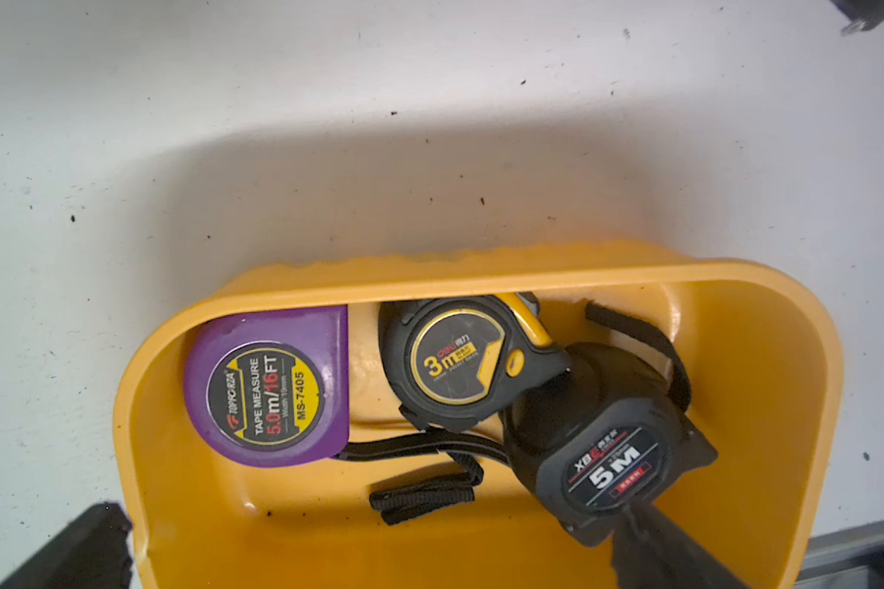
Prompt: The purple tape near column 269, row 396 sits on which side of the fingers, left or right? Tell me briefly.
Response: To grasp the purple tape near column 269, row 396, the jaws have to slide left.

Prompt: I want to know how far the purple tape near column 269, row 396 is from the camera. Answer in centimeters. Tell me briefly.
Response: The purple tape near column 269, row 396 lies at roughly 19.5 cm from the camera.

